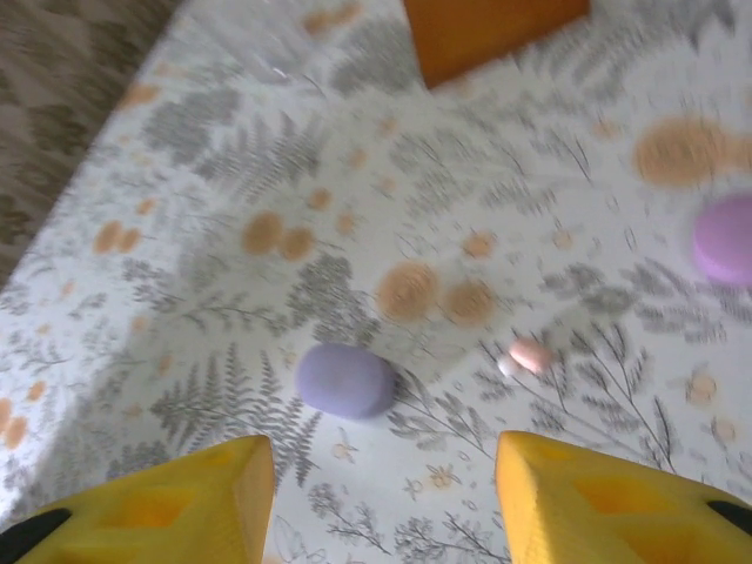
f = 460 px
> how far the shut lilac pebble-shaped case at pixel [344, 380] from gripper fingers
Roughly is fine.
~168 millimetres
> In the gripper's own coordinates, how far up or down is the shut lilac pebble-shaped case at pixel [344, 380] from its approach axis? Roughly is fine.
down 88 millimetres
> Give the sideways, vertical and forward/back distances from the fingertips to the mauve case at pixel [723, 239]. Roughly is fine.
right 153 millimetres, up 3 millimetres, forward 121 millimetres
